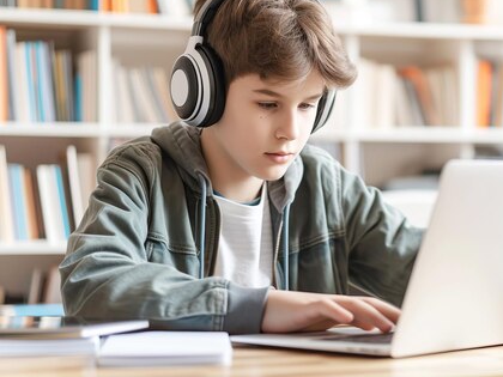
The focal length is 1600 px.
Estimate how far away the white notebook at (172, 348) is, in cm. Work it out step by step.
Edges: (96, 351), (232, 349)
Actual span ≈ 10.9 cm
Apparent span = sqrt((232 - 96)^2 + (351 - 349)^2) = 136 px
Distance from the camera = focal length * actual span / apparent span = 1600 * 10.9 / 136 = 128.2 cm
